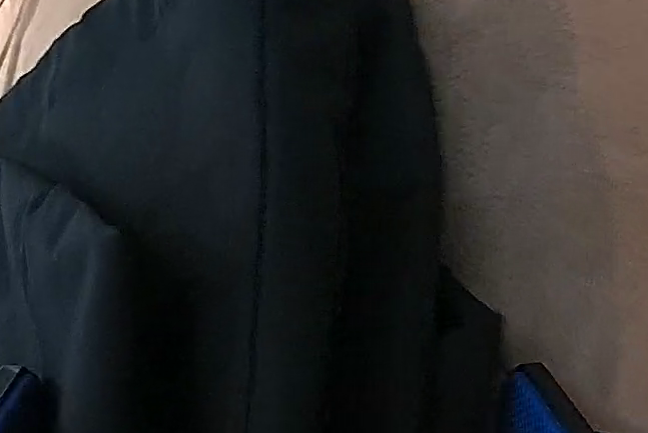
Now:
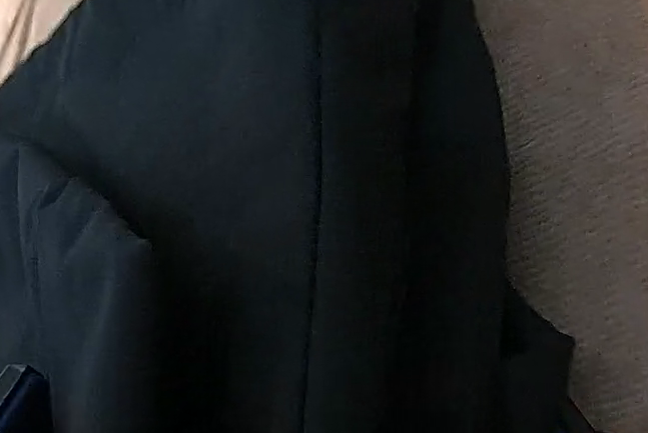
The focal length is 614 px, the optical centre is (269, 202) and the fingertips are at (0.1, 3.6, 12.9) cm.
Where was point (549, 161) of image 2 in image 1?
[486, 162]
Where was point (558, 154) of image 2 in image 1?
[494, 155]
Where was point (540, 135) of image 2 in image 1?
[478, 139]
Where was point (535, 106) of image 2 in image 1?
[473, 113]
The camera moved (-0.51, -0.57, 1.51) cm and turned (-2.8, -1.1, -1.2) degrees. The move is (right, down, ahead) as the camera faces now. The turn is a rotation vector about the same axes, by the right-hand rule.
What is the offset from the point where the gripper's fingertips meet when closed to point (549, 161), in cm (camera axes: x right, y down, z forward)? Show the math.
Same point in image 1: (486, 162)
Lens distortion: too large to triangulate
Depth ≈ 11.1 cm
Right of the camera ≈ 5.5 cm
Down from the camera ≈ -0.8 cm
From the fingertips = (right, down, depth) − fingertips = (5.5, -0.8, 11.1) − (0.1, 3.6, 12.9) = (5.4, -4.4, -1.8) cm
Between the fingers? no
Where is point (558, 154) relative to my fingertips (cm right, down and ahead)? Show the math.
Same point in image 1: (494, 155)
Lens distortion: too large to triangulate
Depth ≈ 11.0 cm
Right of the camera ≈ 5.6 cm
Down from the camera ≈ -0.9 cm
From the fingertips = (right, down, depth) − fingertips = (5.6, -0.9, 11.0) − (0.1, 3.6, 12.9) = (5.5, -4.5, -1.9) cm
Between the fingers? no
